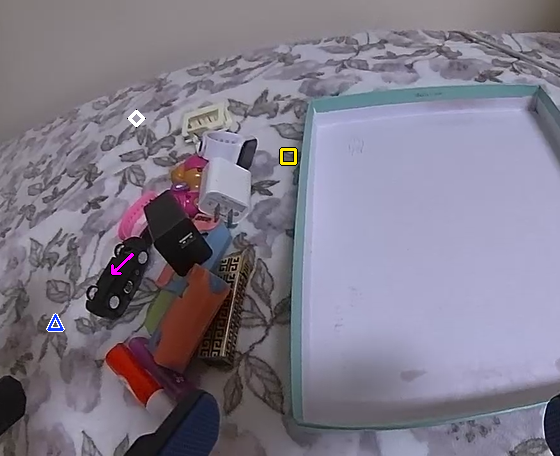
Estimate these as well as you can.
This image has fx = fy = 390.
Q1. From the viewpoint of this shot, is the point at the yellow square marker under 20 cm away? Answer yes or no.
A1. No.

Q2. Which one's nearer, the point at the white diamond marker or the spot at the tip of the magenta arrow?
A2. The spot at the tip of the magenta arrow.

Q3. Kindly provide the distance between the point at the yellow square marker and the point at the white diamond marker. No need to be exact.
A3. Around 30 cm.

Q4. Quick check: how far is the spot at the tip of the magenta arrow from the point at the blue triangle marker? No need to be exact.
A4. Around 10 cm.

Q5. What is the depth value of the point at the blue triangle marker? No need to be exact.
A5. Around 33 cm.

